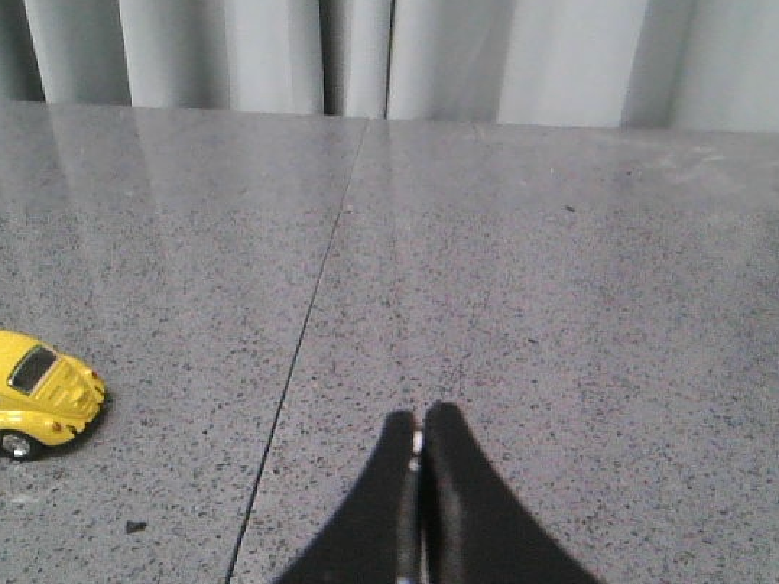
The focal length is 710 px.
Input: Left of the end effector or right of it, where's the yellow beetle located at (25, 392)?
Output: left
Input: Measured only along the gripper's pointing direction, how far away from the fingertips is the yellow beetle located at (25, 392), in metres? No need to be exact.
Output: 0.16
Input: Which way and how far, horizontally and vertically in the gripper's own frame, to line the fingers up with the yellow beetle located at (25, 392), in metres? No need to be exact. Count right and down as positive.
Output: -0.16, 0.08
